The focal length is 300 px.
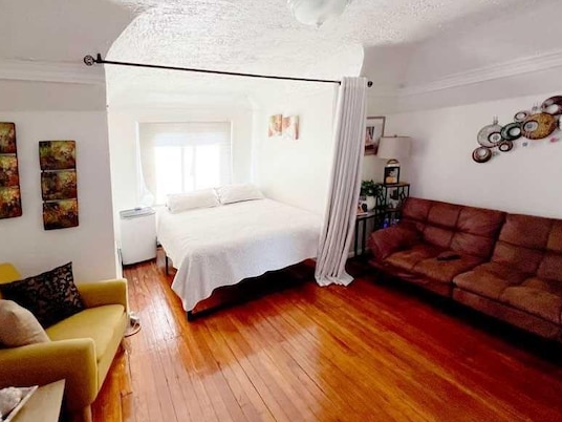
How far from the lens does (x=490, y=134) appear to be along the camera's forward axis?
123 inches

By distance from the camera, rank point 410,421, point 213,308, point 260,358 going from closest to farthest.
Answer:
point 410,421
point 260,358
point 213,308

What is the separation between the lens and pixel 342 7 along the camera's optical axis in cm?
180

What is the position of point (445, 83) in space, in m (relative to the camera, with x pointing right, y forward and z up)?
(1.70, 3.24, 1.32)

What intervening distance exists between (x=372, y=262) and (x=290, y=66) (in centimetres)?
230

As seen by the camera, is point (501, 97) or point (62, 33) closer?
point (62, 33)

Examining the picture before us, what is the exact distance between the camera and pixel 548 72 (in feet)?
8.56

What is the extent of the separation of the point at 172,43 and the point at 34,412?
2522mm

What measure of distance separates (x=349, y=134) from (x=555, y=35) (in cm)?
161

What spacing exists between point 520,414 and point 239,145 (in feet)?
14.7

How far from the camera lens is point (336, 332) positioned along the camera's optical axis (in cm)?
253

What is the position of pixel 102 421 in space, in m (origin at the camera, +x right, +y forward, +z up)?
(-1.02, 1.63, -1.19)

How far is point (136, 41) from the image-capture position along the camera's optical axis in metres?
2.30

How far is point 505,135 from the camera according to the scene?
9.89ft

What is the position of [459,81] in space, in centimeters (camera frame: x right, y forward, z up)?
(178, 313, 129)

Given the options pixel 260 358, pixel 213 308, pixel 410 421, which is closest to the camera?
pixel 410 421

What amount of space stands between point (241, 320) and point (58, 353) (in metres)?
1.46

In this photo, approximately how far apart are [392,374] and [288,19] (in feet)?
8.35

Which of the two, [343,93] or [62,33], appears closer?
[62,33]

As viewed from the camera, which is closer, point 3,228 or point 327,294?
point 3,228

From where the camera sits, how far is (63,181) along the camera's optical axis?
2.04 m

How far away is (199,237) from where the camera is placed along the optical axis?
287cm

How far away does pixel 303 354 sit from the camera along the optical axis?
2247mm
